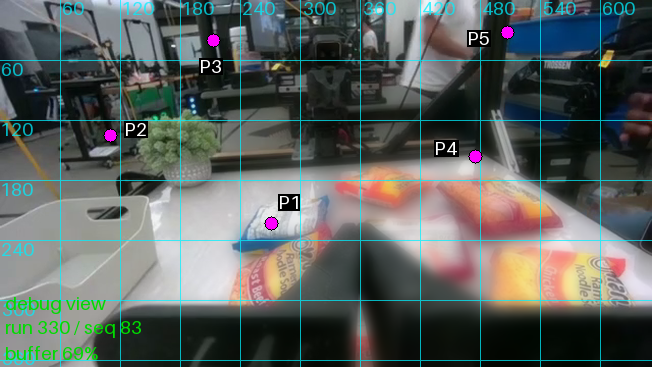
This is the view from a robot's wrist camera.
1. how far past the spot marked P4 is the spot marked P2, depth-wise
The additional distance from the camera to the spot marked P2, beyond the spot marked P4, is 3468 mm.
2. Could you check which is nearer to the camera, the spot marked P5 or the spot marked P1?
Comparing the spot marked P5 with the spot marked P1, the nearer to the camera is the spot marked P1.
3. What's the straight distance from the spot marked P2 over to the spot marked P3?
Measured in 3D, the distance from the spot marked P2 to the spot marked P3 is 3971 mm.
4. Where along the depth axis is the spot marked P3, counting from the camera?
In this image, the depth of the spot marked P3 is roughly 1066 mm.
